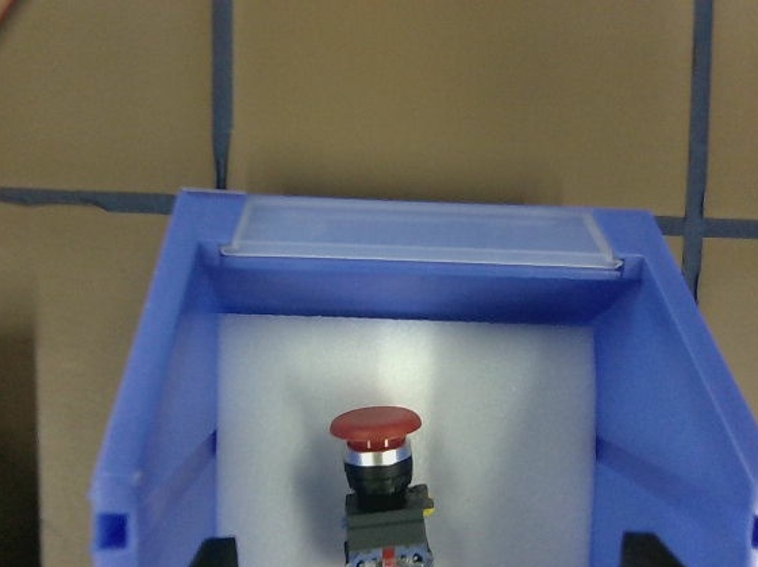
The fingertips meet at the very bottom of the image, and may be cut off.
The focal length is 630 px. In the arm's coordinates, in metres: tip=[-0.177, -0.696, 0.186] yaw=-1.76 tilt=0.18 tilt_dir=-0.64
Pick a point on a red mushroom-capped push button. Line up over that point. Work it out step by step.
Red mushroom-capped push button: at (369, 428)
Where the gripper would land: (391, 477)
Offset right in the image ≈ -0.009 m
Offset up in the image ≈ 0.021 m
Image right, in the arm's axes = (cos(yaw), sin(yaw)) = (cos(-1.76), sin(-1.76)) = (-0.188, -0.982)
Image up, in the arm's axes = (-sin(yaw), cos(yaw)) = (0.982, -0.188)
Move = offset right × image right + offset up × image up = -0.009 × (-0.188, -0.982) + 0.021 × (0.982, -0.188) = (0.022, 0.005) m
New position = tip + move = (-0.177, -0.696) + (0.022, 0.005) = (-0.155, -0.691) m
Length of the move = √(0.022² + 0.005²) = 0.023 m
Lined up before moving (within 0.02 m)? 0.023 ≥ 0.02, so no
